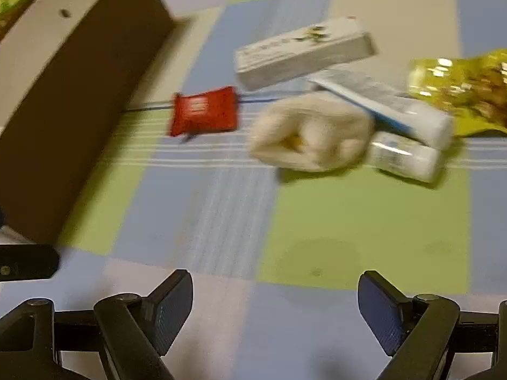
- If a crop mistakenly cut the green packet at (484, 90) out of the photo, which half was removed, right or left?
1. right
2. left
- 1
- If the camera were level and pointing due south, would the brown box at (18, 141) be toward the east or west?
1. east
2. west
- 1
